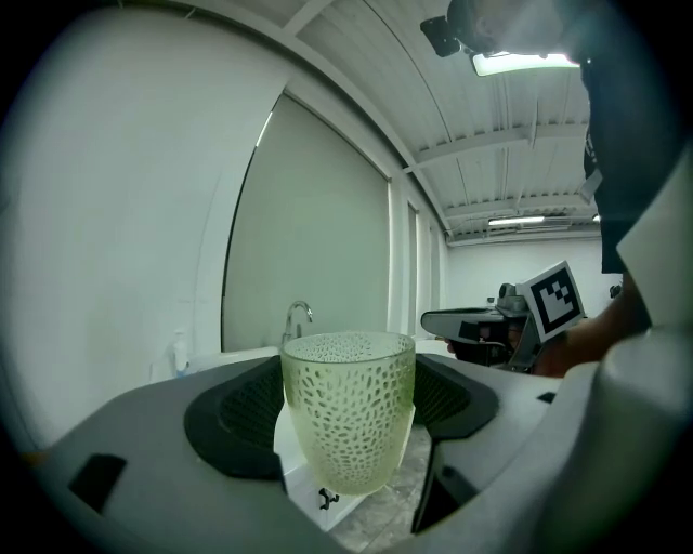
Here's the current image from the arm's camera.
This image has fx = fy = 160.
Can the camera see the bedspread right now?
no
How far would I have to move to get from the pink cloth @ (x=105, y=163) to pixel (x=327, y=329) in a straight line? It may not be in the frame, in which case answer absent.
absent
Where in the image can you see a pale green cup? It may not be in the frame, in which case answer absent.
(x=350, y=409)
